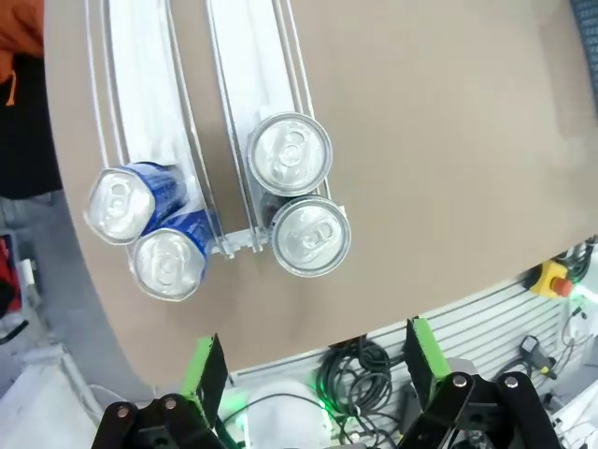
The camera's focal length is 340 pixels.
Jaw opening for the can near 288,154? 54 mm.
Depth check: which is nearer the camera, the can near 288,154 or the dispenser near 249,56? The can.
